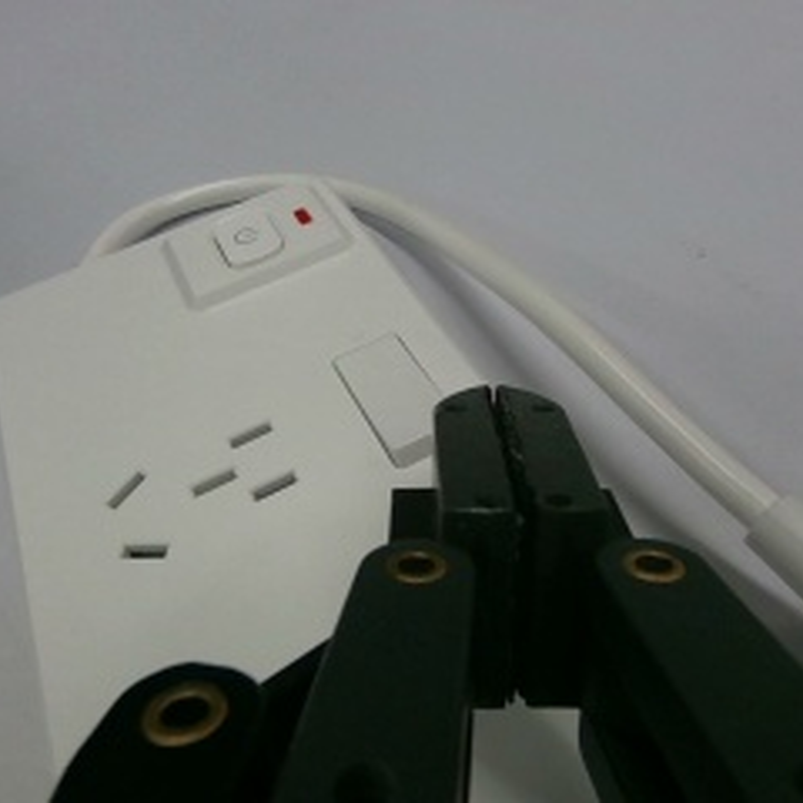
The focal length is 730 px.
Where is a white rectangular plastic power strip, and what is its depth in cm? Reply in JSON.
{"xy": [225, 366], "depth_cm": 14.1}
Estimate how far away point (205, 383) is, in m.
0.138
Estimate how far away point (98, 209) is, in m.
0.224
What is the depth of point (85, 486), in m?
0.127
